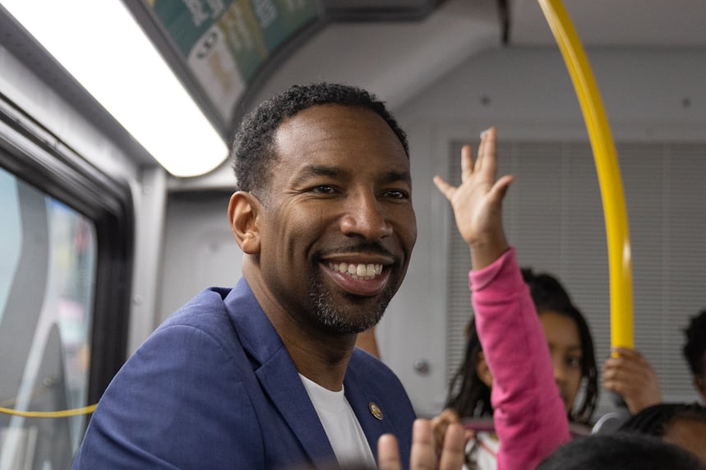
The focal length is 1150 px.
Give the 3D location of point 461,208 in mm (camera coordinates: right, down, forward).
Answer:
(221, -55, 2345)

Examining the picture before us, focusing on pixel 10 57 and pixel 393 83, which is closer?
pixel 10 57

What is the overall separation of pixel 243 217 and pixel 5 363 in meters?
1.59

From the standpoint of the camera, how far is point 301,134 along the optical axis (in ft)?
6.69

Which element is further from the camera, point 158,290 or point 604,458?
point 158,290

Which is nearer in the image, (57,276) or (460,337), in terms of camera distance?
(57,276)

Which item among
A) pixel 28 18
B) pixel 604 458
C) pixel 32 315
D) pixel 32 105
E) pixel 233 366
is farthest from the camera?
pixel 32 315

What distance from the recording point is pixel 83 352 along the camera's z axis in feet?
13.3

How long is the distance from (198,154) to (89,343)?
2.61ft

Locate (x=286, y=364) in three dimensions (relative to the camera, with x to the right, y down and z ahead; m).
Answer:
(-0.11, 0.22, 1.90)

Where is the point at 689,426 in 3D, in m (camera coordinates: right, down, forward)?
(0.64, 0.37, 2.21)

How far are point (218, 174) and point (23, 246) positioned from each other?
0.96 meters

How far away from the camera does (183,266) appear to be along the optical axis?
14.3ft

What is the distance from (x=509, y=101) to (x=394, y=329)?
101 centimetres

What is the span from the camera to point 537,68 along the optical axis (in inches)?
179

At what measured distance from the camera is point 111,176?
386 centimetres

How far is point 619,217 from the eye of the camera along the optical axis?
9.42 ft

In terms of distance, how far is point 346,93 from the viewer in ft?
6.98

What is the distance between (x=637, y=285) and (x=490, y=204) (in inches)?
94.1

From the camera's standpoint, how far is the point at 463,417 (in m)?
3.56

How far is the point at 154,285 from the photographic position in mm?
4236

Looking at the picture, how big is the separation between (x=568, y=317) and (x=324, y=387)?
1.68 meters

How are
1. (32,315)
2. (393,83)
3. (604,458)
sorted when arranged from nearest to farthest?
(604,458), (32,315), (393,83)
